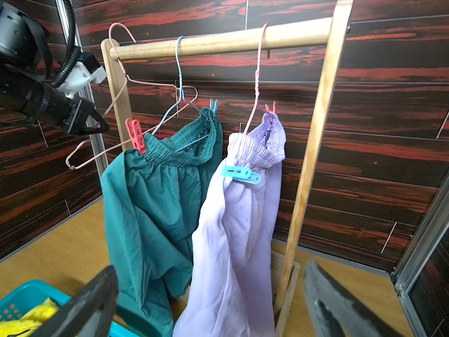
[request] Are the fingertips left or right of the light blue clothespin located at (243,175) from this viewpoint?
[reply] left
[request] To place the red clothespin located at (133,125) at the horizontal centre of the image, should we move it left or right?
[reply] right
